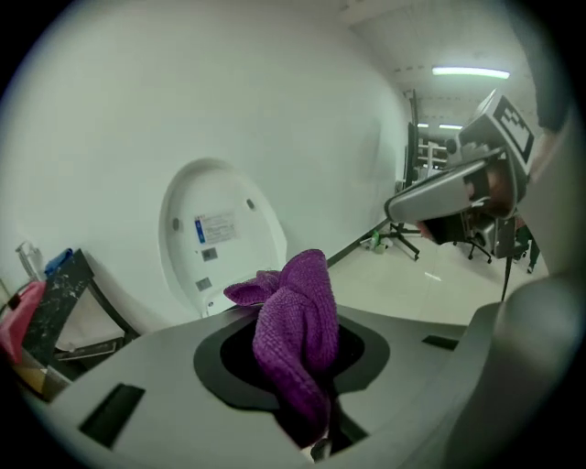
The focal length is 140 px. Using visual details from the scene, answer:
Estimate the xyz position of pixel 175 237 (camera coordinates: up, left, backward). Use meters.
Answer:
(-0.012, 0.385, -0.368)

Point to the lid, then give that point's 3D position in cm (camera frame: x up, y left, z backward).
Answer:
[221,234], at (-0.1, 26.6, -47.1)

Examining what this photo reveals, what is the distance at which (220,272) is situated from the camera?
0.482m

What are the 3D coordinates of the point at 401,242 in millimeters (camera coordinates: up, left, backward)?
(-117, -1487, -1629)

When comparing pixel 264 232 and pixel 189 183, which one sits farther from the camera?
pixel 264 232

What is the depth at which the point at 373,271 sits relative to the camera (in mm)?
1220

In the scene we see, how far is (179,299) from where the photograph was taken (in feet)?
1.248

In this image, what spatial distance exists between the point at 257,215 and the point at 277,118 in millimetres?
493

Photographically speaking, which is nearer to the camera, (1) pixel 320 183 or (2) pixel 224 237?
(2) pixel 224 237

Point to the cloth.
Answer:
[298,331]

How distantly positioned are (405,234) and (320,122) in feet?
6.740

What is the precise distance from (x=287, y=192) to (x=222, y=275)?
50.1cm

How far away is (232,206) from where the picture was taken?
0.482m

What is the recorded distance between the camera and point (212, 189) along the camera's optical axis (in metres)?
0.430

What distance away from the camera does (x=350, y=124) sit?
85.8 centimetres

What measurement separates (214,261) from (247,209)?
234 millimetres

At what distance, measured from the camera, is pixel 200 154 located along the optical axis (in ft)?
1.407

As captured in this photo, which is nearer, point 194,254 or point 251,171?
point 194,254

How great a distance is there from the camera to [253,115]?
48.9 cm
